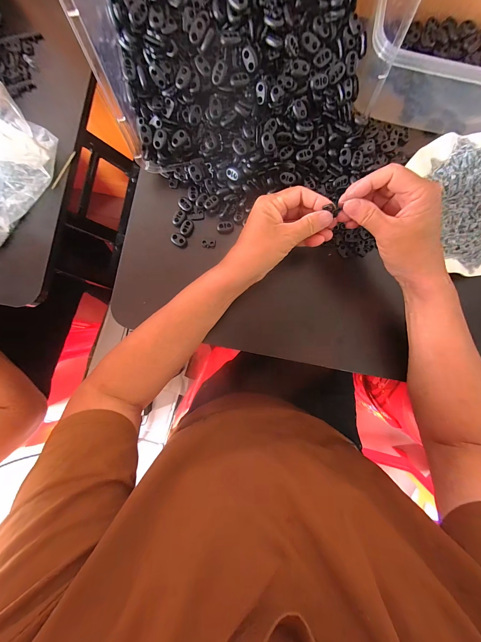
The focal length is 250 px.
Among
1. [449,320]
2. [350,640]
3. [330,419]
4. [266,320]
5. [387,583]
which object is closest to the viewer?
[350,640]

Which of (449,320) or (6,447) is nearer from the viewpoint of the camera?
(449,320)

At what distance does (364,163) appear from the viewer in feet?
1.090

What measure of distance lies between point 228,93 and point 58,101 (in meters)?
0.249

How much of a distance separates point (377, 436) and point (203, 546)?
109.0 centimetres

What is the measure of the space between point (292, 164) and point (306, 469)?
364 mm

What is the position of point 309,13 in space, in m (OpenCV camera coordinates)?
(0.074, -0.326, 0.269)

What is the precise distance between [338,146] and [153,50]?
0.763 feet

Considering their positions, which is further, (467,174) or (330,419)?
(330,419)

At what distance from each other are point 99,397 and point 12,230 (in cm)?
26.1

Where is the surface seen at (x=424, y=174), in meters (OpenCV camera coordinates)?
(0.250, -0.199, 0.344)

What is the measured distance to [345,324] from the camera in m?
0.360

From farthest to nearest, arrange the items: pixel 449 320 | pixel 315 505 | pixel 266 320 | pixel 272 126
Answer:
1. pixel 266 320
2. pixel 272 126
3. pixel 449 320
4. pixel 315 505

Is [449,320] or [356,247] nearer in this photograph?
[449,320]

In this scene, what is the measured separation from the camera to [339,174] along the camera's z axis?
33.4 centimetres

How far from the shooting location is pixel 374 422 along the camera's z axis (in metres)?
1.053

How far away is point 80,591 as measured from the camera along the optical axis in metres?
0.144

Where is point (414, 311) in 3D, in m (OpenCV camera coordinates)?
(0.194, -0.010, 0.282)

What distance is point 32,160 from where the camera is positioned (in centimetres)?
25.9

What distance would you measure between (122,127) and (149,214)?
9.4 centimetres

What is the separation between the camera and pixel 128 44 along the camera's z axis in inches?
10.36

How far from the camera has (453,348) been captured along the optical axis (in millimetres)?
271

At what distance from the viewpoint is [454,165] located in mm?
334
